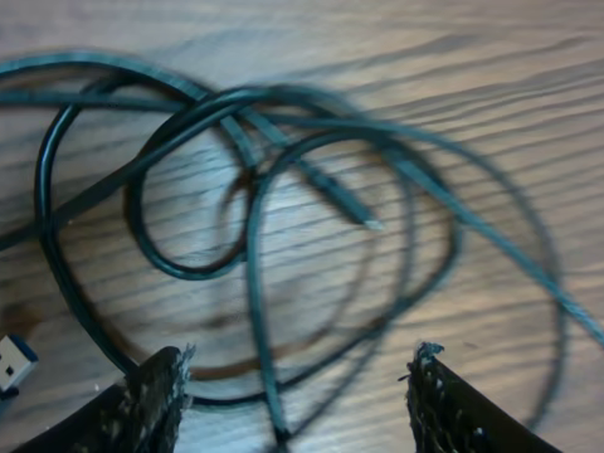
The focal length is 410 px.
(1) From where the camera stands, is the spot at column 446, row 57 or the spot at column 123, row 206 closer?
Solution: the spot at column 123, row 206
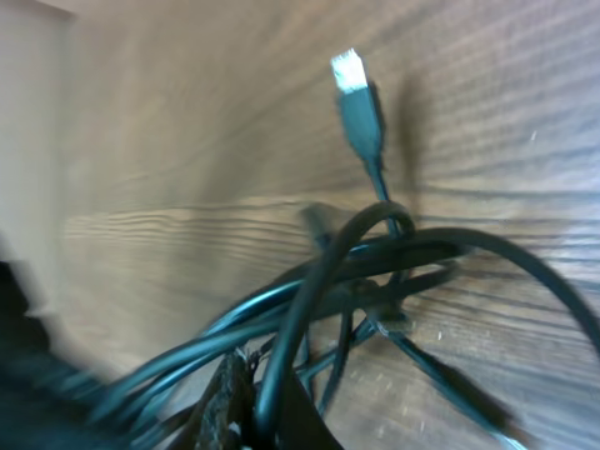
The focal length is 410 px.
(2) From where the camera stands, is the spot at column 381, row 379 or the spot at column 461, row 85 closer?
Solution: the spot at column 461, row 85
